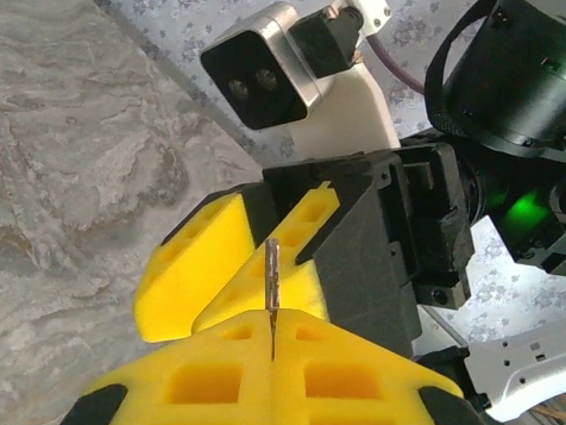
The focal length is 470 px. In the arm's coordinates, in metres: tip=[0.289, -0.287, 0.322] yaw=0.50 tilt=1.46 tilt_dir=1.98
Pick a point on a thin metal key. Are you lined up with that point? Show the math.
Thin metal key: at (271, 245)
Where the gripper would land if lowered straight down: below the image
Error right in the image: about 0.000 m
Error up in the image: about 0.023 m
Image right, in the arm's axes = (cos(yaw), sin(yaw)) = (cos(0.50), sin(0.50)) = (0.878, 0.479)
Image up, in the arm's axes = (-sin(yaw), cos(yaw)) = (-0.479, 0.878)
Move = error right * image right + error up * image up = 0.000 * (0.878, 0.479) + 0.023 * (-0.479, 0.878) = (-0.011, 0.020) m
Goal = tip + move = (0.289, -0.287) + (-0.011, 0.020) = (0.278, -0.267) m
Distance to move = sqrt((-0.011)^2 + 0.020^2) = 0.023 m
Lined up (within 0.02 m)? 0.023 >= 0.02, so no
